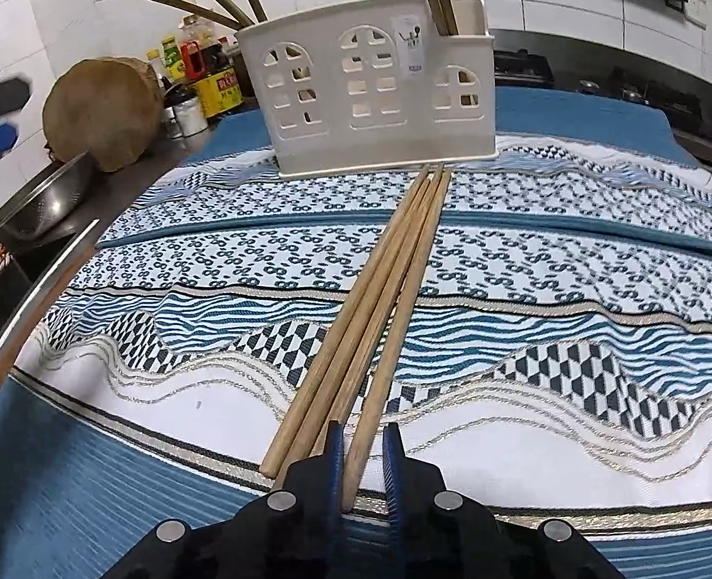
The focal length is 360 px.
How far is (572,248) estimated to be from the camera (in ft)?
0.598

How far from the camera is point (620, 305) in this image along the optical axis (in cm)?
14.9

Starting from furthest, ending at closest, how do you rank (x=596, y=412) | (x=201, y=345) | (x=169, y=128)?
(x=169, y=128)
(x=201, y=345)
(x=596, y=412)

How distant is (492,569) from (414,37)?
0.939 ft

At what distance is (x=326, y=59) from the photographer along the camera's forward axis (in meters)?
0.229

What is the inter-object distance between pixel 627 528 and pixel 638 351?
8.2 centimetres

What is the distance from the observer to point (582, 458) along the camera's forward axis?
102 mm

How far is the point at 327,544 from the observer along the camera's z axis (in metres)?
0.061

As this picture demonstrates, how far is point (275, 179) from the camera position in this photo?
0.315m

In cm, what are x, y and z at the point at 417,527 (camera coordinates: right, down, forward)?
(1.4, 5.2, 6.6)

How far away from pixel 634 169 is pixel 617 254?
0.145 m

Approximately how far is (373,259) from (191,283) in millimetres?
122

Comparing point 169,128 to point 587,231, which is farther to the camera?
point 169,128

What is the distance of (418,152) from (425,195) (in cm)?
6.3

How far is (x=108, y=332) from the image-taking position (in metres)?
0.210

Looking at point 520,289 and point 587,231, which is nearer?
point 520,289

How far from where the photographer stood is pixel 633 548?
0.234 ft

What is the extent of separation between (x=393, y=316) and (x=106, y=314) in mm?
217

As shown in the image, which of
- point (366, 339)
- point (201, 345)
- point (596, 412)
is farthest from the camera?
point (201, 345)

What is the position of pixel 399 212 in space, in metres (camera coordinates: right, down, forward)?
(0.027, -0.049, 0.223)

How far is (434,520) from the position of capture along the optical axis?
67 millimetres

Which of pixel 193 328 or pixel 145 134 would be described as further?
pixel 145 134

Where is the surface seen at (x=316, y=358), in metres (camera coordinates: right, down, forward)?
(-0.018, 0.030, 0.156)
